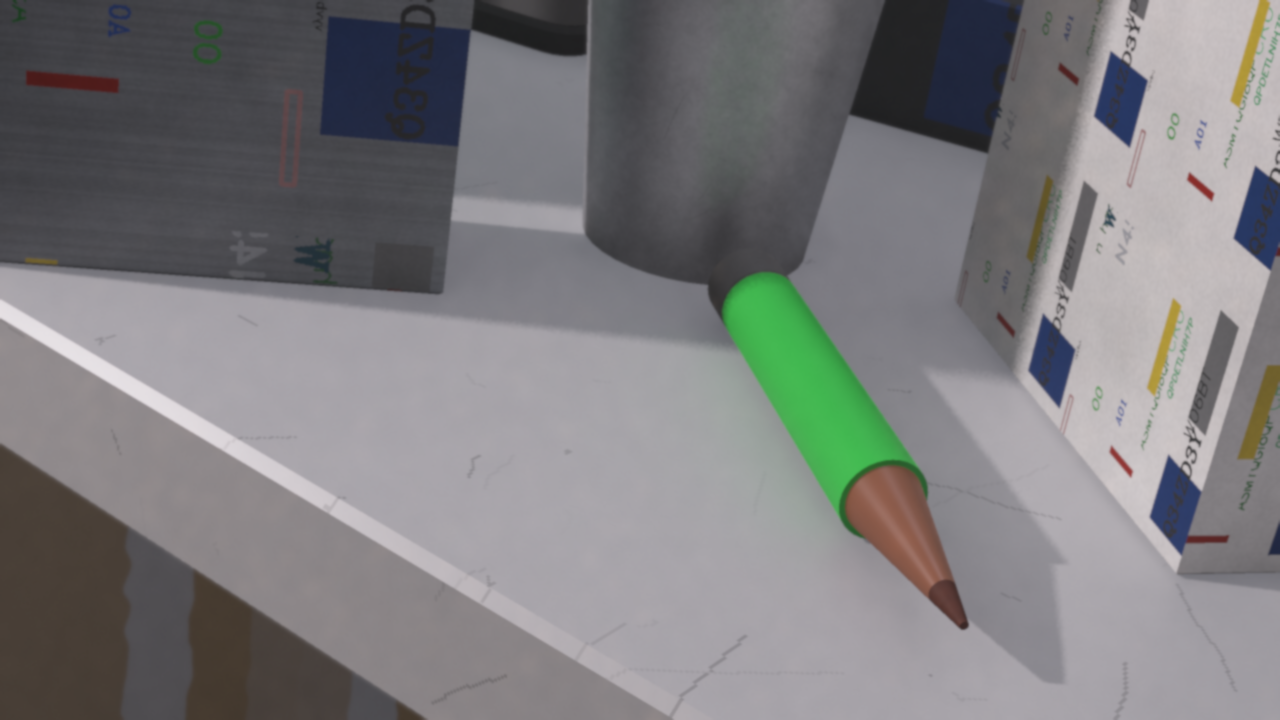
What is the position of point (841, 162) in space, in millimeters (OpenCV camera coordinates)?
(48, -47, 480)

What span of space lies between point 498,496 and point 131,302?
0.287 ft

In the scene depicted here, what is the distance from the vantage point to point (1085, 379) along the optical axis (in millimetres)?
361

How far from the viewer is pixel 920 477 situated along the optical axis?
1.061 feet

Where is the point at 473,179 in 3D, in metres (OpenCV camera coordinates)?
(-0.036, -0.040, 0.439)

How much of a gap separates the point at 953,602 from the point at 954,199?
0.619 feet

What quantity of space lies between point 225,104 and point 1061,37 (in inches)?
6.06

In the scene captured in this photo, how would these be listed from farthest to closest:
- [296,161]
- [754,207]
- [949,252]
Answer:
1. [949,252]
2. [754,207]
3. [296,161]

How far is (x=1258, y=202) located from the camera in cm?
30.8

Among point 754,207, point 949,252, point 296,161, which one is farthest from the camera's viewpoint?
point 949,252

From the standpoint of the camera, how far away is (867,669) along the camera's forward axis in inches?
11.60

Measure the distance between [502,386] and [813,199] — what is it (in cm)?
8.8

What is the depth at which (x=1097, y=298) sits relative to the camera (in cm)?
35.7

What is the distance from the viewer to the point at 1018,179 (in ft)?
1.272

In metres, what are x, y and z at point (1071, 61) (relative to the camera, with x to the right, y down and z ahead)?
(0.079, -0.055, 0.367)

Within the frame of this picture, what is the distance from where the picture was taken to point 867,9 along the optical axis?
0.387m

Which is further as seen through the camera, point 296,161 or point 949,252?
point 949,252

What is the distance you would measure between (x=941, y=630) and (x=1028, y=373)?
0.090 m

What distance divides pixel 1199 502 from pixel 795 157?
113mm

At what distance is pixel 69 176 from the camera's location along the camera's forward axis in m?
0.364

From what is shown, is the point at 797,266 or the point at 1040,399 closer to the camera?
the point at 1040,399

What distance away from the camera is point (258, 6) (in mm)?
354
